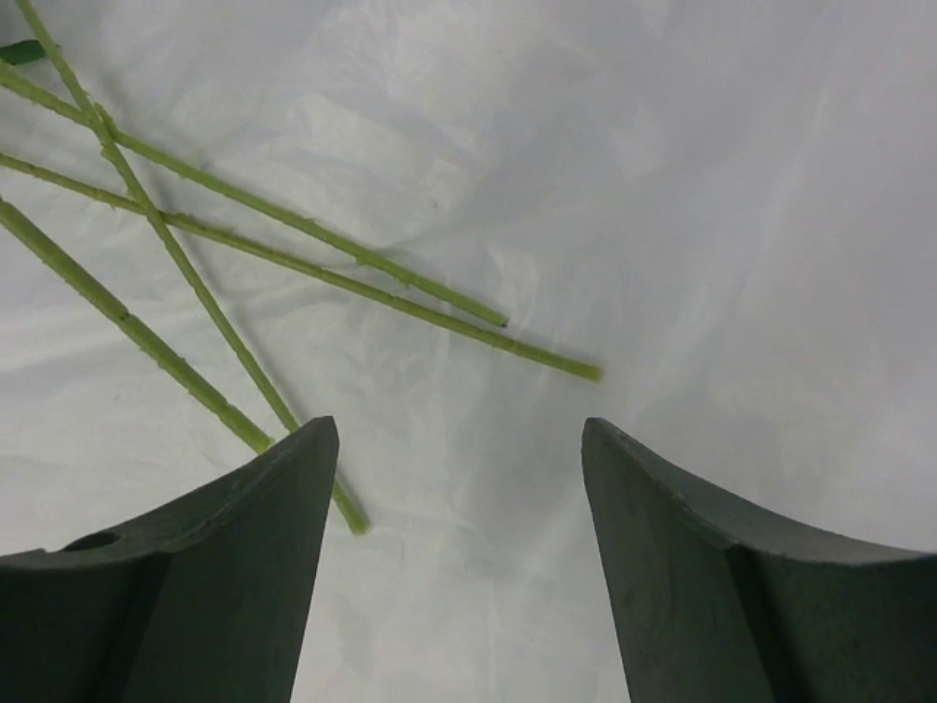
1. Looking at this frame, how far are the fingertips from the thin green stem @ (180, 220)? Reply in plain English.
The separation between the fingertips and the thin green stem @ (180, 220) measures 0.165 m.
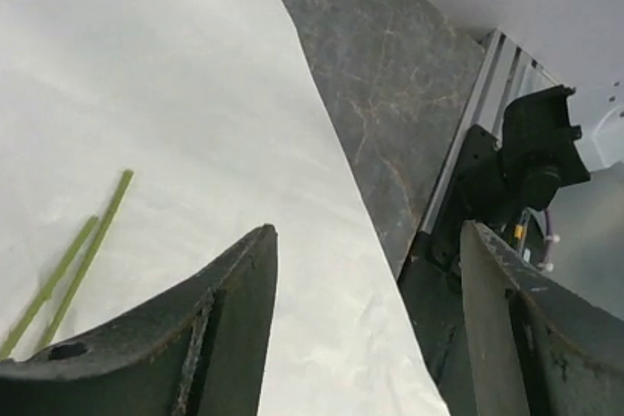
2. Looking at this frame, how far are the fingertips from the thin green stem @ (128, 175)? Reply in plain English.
The separation between the fingertips and the thin green stem @ (128, 175) measures 0.331 m.
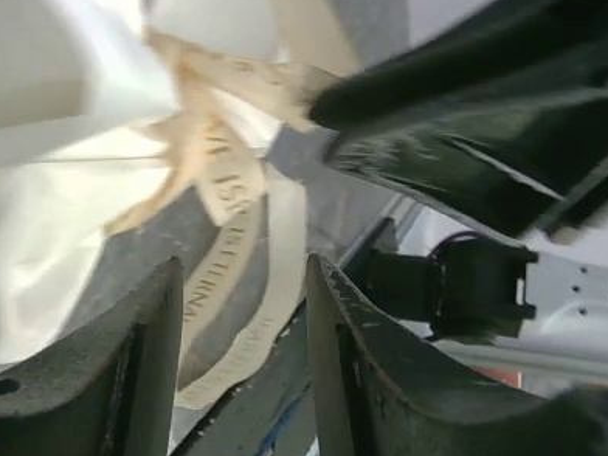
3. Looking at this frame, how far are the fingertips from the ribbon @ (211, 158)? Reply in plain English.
The separation between the fingertips and the ribbon @ (211, 158) measures 0.069 m.
